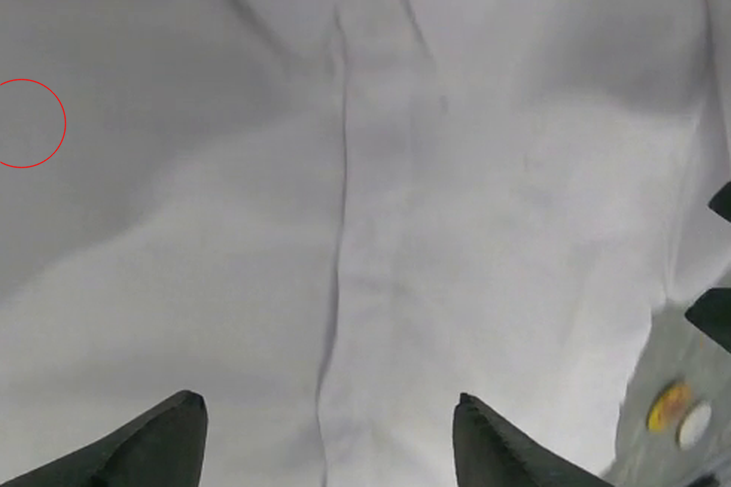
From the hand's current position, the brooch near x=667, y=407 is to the right.
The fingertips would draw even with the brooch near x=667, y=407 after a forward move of 18.2 cm.
